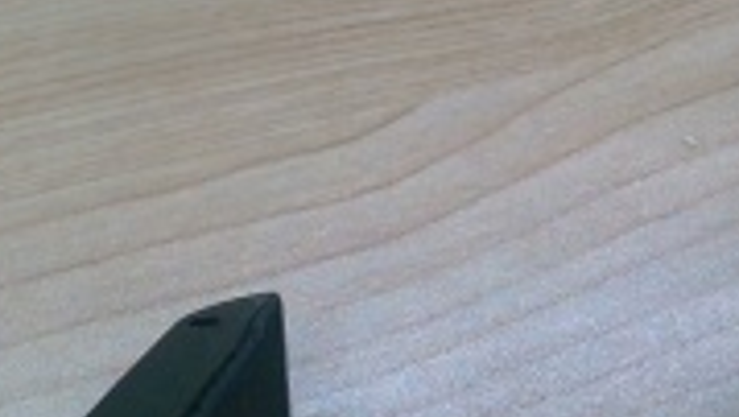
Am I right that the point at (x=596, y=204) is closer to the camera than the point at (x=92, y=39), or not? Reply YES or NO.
YES
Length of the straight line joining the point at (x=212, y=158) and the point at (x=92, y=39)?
0.032 m
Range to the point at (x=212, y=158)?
0.137 m
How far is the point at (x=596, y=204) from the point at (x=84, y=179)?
0.074 m
